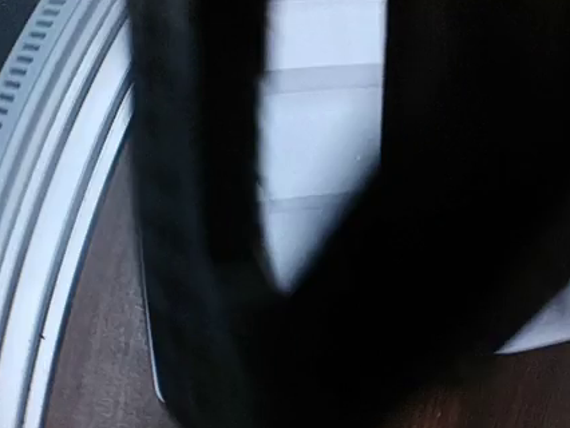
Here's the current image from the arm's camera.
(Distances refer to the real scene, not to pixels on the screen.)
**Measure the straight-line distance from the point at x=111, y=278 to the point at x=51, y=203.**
6.8 centimetres

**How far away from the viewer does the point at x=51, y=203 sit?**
27.7 centimetres

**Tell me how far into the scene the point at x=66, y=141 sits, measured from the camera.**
28.6 centimetres

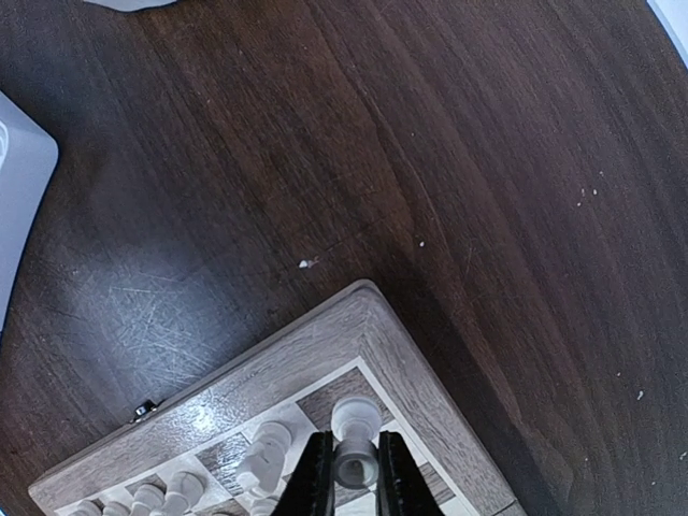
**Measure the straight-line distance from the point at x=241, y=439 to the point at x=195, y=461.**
3.1 centimetres

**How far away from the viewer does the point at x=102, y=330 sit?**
16.4 centimetres

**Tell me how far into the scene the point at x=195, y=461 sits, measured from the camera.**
14.5 centimetres

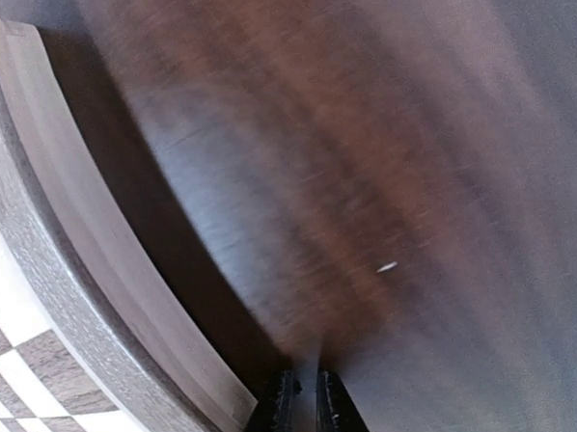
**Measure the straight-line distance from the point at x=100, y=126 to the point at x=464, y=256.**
9.9 centimetres

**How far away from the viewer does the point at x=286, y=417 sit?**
6.9 centimetres

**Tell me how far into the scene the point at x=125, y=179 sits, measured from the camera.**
7.7 centimetres

